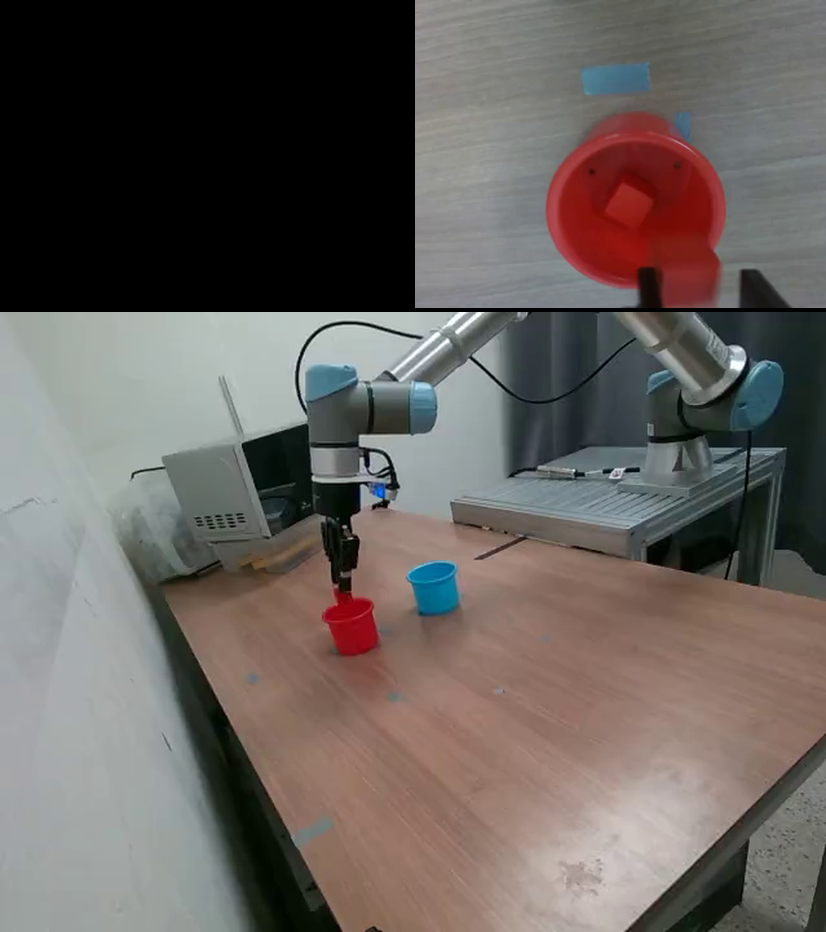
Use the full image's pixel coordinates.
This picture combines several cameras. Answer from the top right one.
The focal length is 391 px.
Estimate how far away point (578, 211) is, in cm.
24.5
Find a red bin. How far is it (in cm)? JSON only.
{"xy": [575, 217], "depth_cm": 23.8}
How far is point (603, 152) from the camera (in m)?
0.265
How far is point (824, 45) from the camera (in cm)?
24.5
